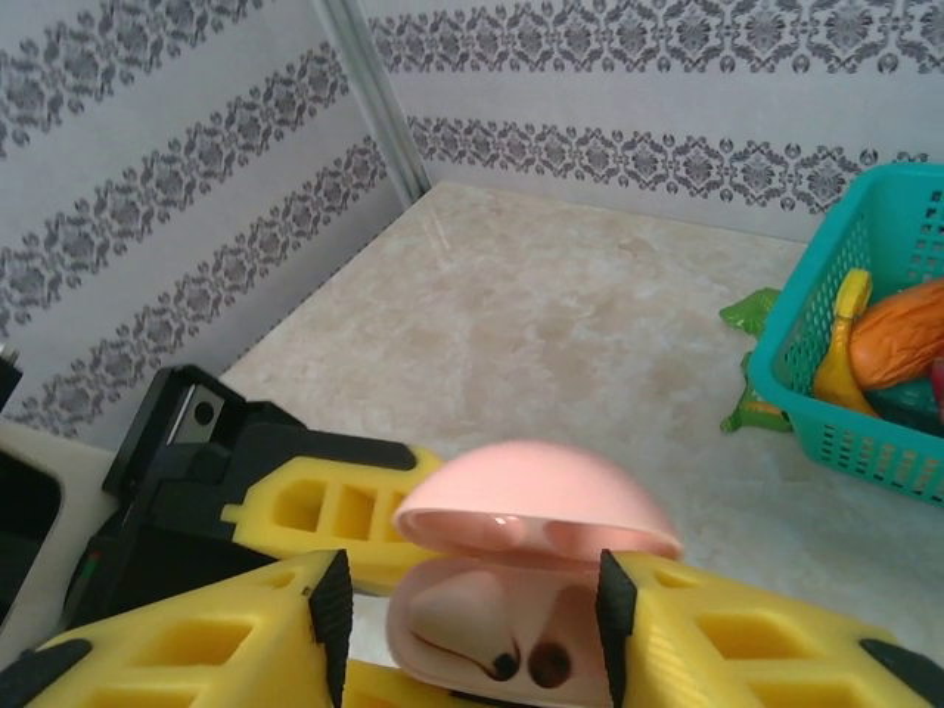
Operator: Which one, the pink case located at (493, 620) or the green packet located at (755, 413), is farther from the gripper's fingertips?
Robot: the green packet
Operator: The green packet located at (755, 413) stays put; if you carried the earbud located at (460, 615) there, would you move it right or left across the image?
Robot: right
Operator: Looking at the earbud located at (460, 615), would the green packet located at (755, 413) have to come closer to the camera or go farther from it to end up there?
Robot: closer
